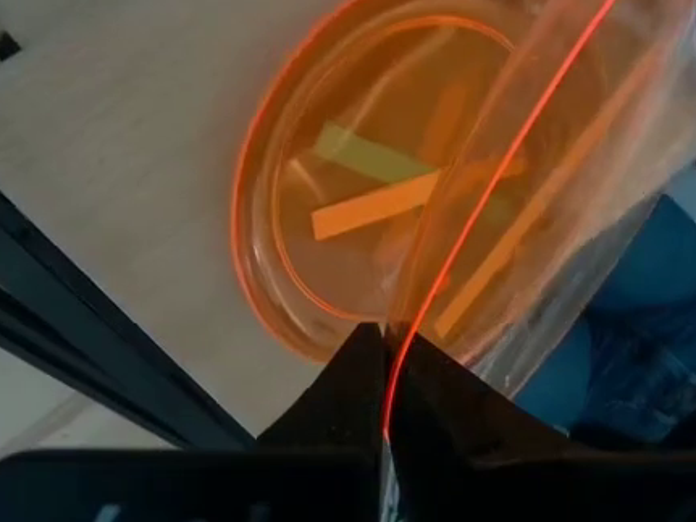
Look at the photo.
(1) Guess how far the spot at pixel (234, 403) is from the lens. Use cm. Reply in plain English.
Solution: From the viewpoint of this photo, the spot at pixel (234, 403) is 22.5 cm away.
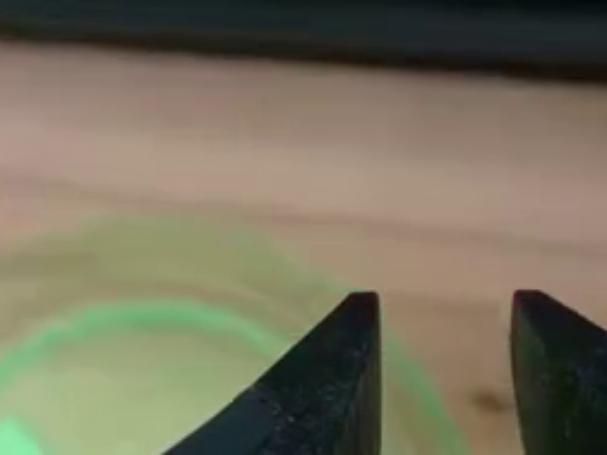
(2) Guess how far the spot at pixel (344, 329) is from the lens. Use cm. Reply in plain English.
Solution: From the viewpoint of this photo, the spot at pixel (344, 329) is 9.1 cm away.
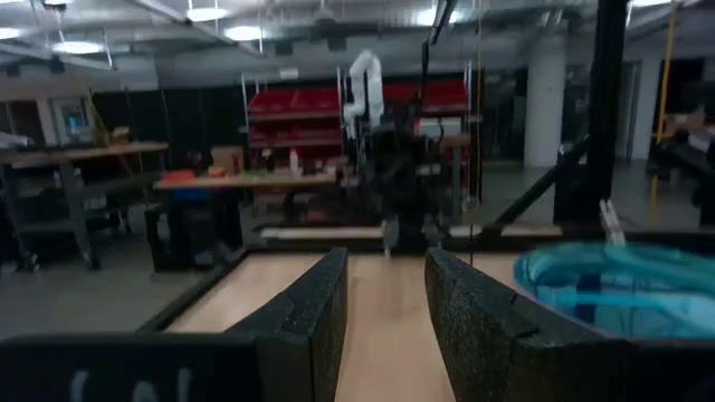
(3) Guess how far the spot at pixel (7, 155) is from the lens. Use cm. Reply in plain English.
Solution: From the viewpoint of this photo, the spot at pixel (7, 155) is 313.7 cm away.
